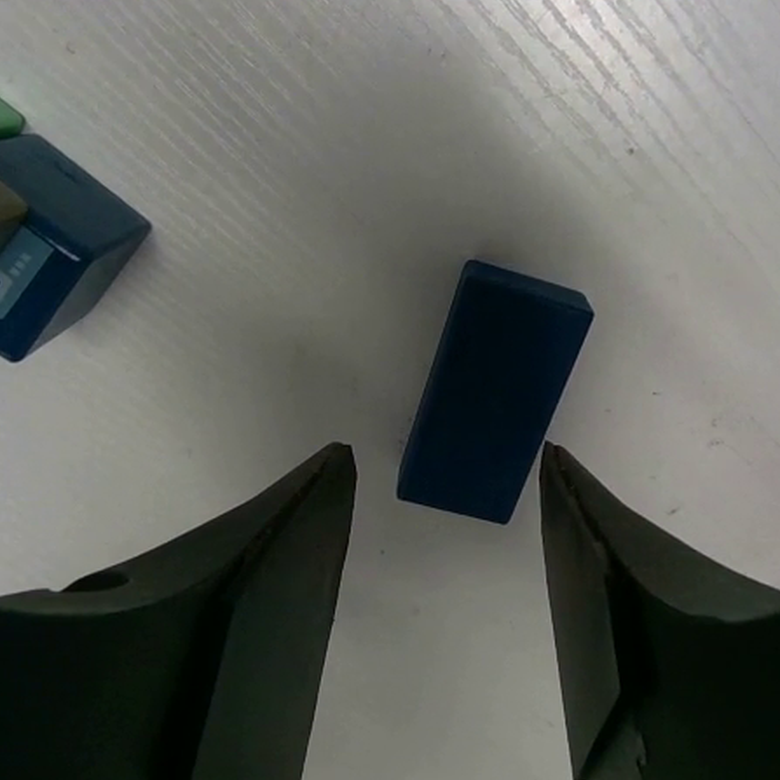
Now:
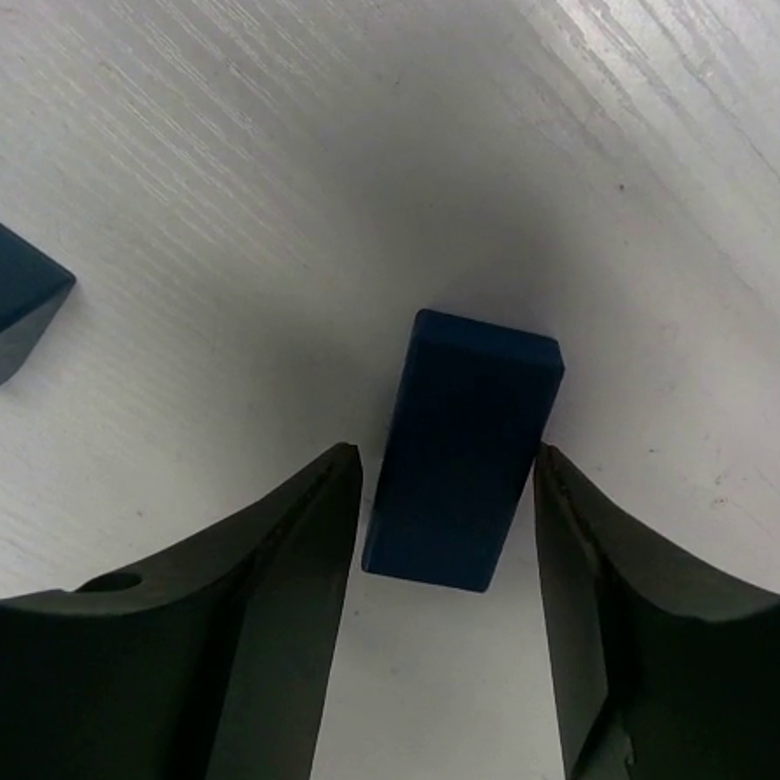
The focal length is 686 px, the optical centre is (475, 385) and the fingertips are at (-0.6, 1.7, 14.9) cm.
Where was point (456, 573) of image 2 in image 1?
[481, 503]
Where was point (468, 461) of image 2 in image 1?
[497, 394]
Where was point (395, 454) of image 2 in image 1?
[437, 384]
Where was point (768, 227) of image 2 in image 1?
[758, 191]
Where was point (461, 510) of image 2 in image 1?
[489, 439]
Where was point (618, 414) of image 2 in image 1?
[627, 358]
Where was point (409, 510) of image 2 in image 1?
[443, 438]
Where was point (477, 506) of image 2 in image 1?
[503, 436]
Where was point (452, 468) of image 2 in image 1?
[483, 400]
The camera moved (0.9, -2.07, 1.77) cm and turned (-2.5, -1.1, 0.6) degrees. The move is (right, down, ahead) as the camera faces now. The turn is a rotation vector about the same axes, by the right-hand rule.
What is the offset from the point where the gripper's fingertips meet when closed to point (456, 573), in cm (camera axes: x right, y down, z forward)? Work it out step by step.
Match in image 1: (481, 503)
Lens distortion: small
Corrected for the turn = (481, 503) rotated by (2.5, 1.1, -0.6) degrees = (495, 472)
Disparity in y = 472 − 573 = -101 px
Pixels from centre = 472 − 385 = 87 px
Depth = (focal length × move down − pixels from centre × move ahead) / disparity = (686 × (-2.07) − 87 × 1.77) / (-101) = (-1420.02 − 153.99) / (-101) = -1574.01 / (-101) = 15.6 cm
Right of the camera = (x − centre x) × depth / focal length = (456 − 475) × 15.6 / 686 = -0.4 cm
Down from the camera = (y − centre y) × depth / focal length = (573 − 385) × 15.6 / 686 = 4.3 cm
Offset = (right, down, depth) − fingertips = (-0.4, 4.3, 15.6) − (-0.6, 1.7, 14.9) = (0.2, 2.6, 0.7) cm
Is that point where the fingertips would close? no
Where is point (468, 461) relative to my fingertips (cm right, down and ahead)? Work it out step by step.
Match in image 1: (497, 394)
Lens distortion: small
Corrected for the turn = (497, 394) rotated by (2.5, 1.1, -0.6) degrees = (510, 364)
Disparity in y = 364 − 461 = -97 px
Pixels from centre = 364 − 385 = -21 px
Depth = (focal length × move down − pixels from centre × move ahead) / disparity = (686 × (-2.07) − (-21) × 1.77) / (-97) = (-1420.02 − (-37.17)) / (-97) = -1382.85 / (-97) = 14.3 cm
Right of the camera = (x − centre x) × depth / focal length = (468 − 475) × 14.3 / 686 = -0.1 cm
Down from the camera = (y − centre y) × depth / focal length = (461 − 385) × 14.3 / 686 = 1.6 cm
Offset = (right, down, depth) − fingertips = (-0.1, 1.6, 14.3) − (-0.6, 1.7, 14.9) = (0.5, -0.1, -0.6) cm
Is that point where the fingertips would close? yes
